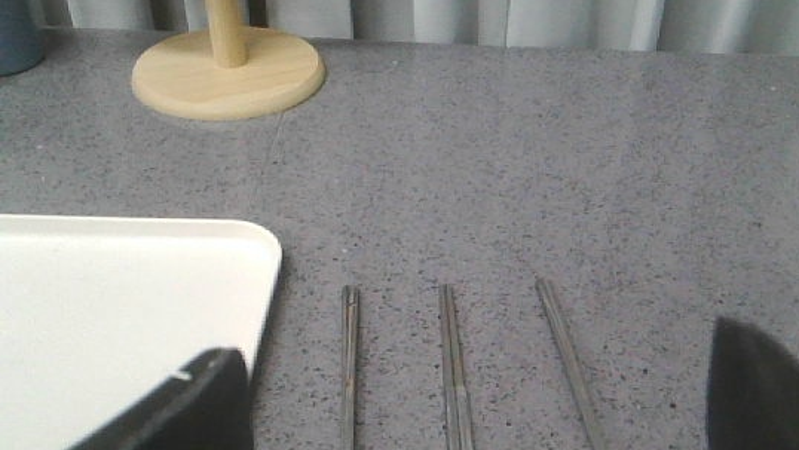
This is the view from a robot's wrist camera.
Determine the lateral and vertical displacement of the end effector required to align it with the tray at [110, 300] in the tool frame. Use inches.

Move the gripper 7.7 inches to the left and 4.7 inches down.

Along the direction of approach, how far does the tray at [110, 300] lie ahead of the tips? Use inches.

Roughly 9.8 inches ahead of the tips.

